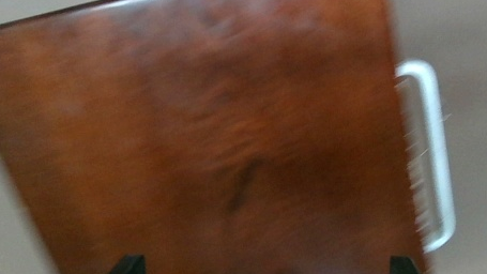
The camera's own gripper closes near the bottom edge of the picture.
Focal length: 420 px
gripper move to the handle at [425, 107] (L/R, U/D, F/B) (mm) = 161 to the right, 37 up and 320 forward
